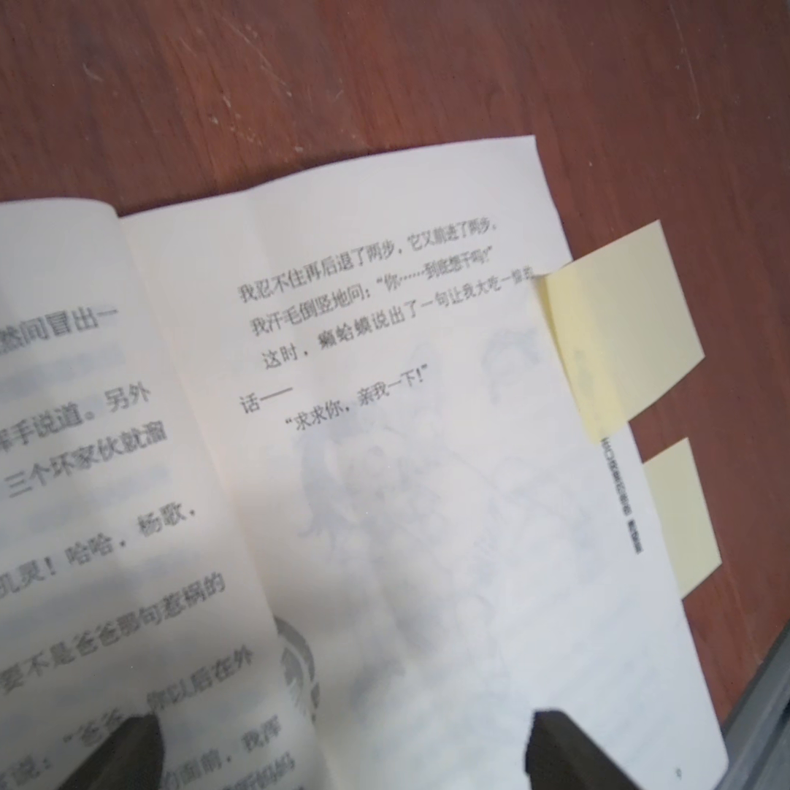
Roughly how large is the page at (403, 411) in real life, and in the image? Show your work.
Physical size ≈ 18.3 cm
Edge pixels: (322, 168), (522, 764)
Apparent size = √((522 − 322)² + (764 − 168)²) = 629 px
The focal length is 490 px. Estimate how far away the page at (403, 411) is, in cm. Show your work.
Distance from the camera = focal length × physical size / apparent size = 490 × 18.3 / 629 = 14.3 cm
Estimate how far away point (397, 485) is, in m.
0.142
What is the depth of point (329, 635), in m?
0.129
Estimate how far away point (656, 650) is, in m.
0.198
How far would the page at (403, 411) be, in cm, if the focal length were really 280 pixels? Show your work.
Distance from the camera = focal length × physical size / apparent size = 280 × 18.3 / 629 = 8.1 cm
